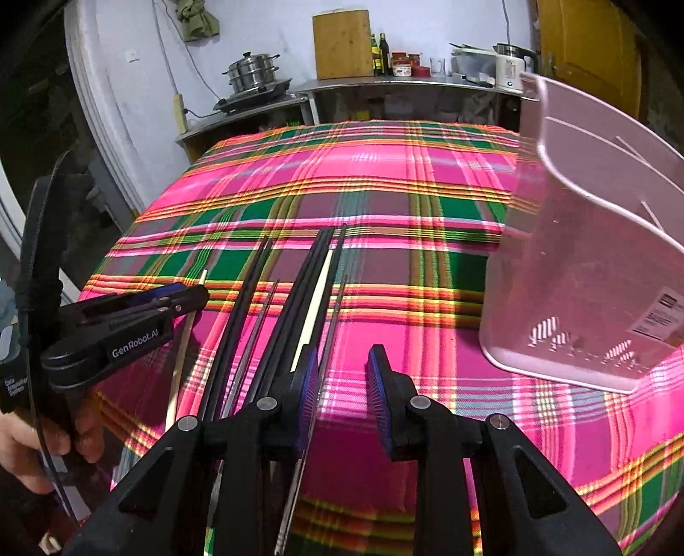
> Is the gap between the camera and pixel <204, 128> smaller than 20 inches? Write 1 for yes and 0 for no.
0
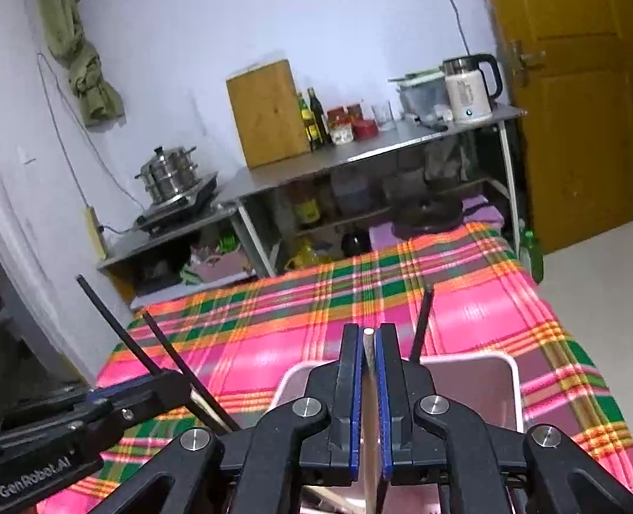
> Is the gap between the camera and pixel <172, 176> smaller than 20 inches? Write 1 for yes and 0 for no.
0
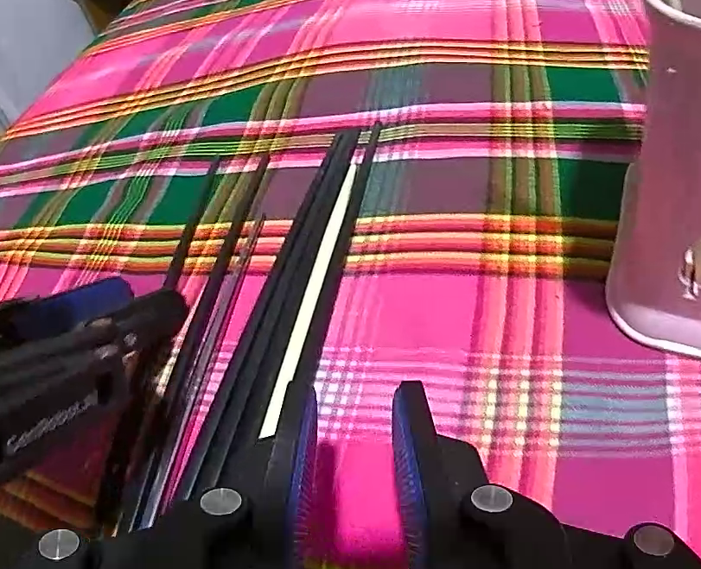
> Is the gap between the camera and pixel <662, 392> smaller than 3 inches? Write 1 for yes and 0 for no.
0
